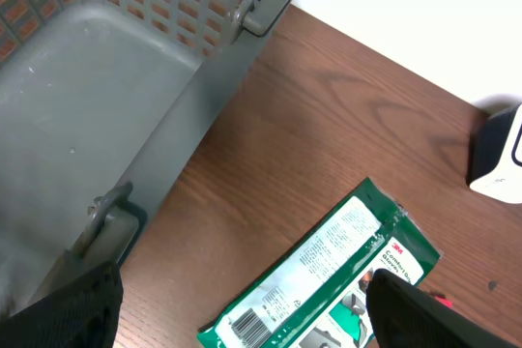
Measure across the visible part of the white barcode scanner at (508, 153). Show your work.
Real span ≈ 13.5 cm
Endpoints: (508, 109), (508, 202)
Span in pixels = 202 − 109 = 93 px
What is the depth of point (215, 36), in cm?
35.7
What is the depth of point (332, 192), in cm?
42.2
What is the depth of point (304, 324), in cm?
34.9
